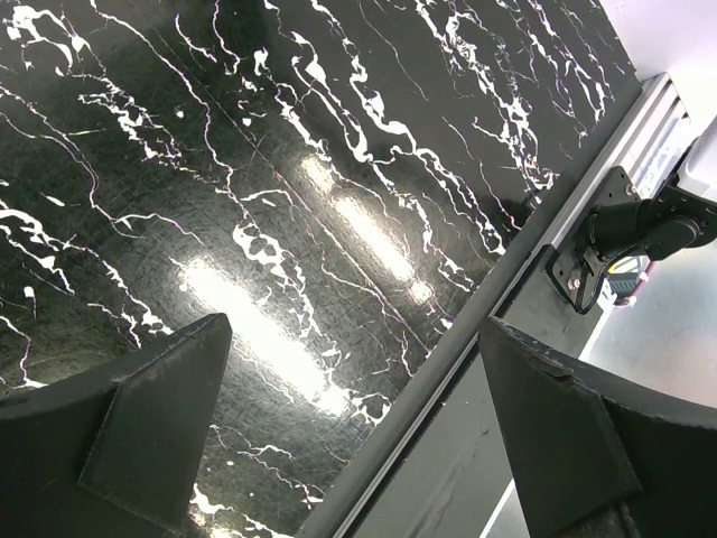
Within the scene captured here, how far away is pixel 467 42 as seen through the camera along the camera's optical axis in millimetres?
455

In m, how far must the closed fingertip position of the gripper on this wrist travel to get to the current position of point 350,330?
0.223

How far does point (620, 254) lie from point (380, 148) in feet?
1.013

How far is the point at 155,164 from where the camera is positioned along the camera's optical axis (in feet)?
1.005

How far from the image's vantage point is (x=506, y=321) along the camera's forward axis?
454 millimetres

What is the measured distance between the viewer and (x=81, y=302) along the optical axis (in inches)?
11.04

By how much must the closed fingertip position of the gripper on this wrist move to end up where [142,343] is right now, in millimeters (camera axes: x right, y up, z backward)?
(-146, -29, -146)

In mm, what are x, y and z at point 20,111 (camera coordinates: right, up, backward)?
(-213, 101, -271)

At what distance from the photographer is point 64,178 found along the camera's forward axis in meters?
0.280

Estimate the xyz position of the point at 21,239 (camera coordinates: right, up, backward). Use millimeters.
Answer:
(-210, 21, -268)

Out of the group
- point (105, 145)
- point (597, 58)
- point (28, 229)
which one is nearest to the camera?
point (28, 229)

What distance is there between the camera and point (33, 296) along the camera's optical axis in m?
0.268

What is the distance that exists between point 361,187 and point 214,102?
0.135 meters

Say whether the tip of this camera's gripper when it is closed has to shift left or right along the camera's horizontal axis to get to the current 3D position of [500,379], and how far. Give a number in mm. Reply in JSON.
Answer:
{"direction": "right", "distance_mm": 44}

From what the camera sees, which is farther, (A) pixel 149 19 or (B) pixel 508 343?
(A) pixel 149 19

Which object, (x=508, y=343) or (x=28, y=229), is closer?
(x=508, y=343)

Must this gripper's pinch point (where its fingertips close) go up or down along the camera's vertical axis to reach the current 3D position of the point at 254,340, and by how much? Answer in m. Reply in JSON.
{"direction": "down", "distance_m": 0.032}

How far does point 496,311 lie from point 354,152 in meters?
0.224

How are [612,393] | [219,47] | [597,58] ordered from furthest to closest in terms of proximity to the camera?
1. [597,58]
2. [219,47]
3. [612,393]

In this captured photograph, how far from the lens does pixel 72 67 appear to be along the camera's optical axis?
0.286 m

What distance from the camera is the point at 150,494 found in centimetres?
9.5

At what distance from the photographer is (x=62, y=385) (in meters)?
0.085

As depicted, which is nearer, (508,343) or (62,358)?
(508,343)

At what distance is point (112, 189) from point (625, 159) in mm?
600

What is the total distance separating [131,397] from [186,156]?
26.8 cm

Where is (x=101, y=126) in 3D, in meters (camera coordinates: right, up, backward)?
(-0.175, 0.099, -0.292)

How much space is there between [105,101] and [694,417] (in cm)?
34.8
